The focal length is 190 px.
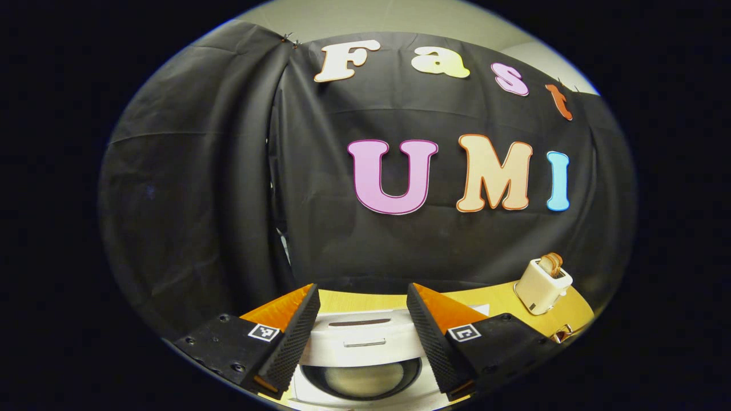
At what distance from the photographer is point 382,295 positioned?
1.804ft

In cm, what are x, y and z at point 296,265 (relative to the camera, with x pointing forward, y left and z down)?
(63.9, 26.8, 24.2)

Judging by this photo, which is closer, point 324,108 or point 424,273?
point 324,108

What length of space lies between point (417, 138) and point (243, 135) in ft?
1.804

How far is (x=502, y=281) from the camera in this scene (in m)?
0.579

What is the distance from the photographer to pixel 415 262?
637 millimetres

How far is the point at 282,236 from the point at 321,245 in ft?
0.497

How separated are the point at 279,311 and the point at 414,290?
0.104 metres

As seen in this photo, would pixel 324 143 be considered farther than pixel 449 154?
Yes

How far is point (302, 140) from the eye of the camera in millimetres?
572

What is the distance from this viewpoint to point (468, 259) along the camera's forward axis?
1.948 ft

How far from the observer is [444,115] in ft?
1.528

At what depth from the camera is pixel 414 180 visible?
555 mm

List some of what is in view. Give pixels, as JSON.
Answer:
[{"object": "round inner pot", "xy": [361, 382]}, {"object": "white rice cooker", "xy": [365, 342]}]

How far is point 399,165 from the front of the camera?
55.7cm

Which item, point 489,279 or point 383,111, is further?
point 489,279

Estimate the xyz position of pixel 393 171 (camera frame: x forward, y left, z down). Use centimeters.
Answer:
(56.6, -8.7, -14.0)

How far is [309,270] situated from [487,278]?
74.0cm
